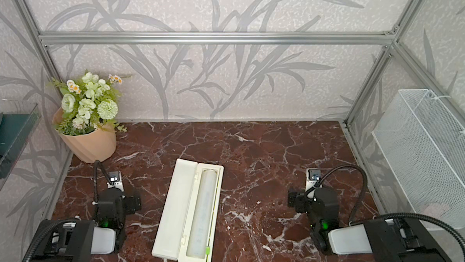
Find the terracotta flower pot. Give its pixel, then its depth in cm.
(101, 143), 96.0 cm
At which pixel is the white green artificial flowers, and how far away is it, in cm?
(100, 96), 88.4 cm
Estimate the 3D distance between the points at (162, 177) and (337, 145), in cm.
71.1
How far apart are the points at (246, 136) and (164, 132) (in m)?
0.347
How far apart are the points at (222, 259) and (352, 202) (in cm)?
50.6
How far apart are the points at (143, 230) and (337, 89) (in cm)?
92.3
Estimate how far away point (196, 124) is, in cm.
122.6
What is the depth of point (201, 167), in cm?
99.0
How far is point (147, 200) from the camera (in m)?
0.999
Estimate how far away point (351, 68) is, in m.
1.085
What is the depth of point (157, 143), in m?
1.160
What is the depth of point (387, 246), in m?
0.488
